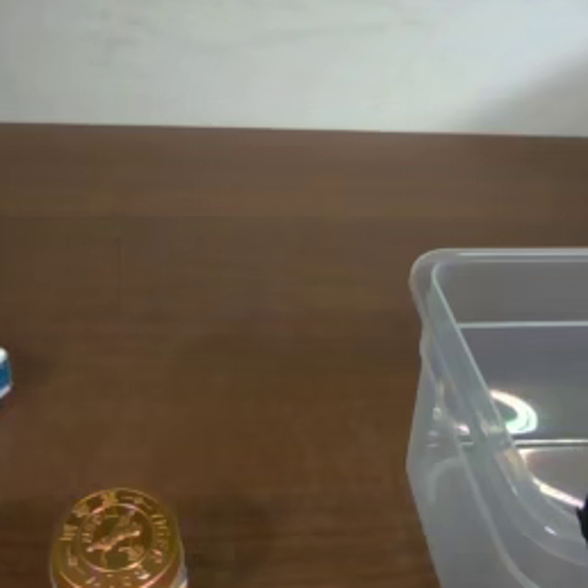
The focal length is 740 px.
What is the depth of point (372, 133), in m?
0.652
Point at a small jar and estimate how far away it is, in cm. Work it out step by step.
Pixel: (121, 580)
Opposite edges: (51, 557), (183, 557)
Span in the image = 183 - 51 = 132 px
Actual span ≈ 4.0 cm
Distance from the camera = focal length × actual span / span in the image = 740 × 4.0 / 132 = 22.4 cm
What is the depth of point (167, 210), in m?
0.512
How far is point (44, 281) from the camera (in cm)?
43.3
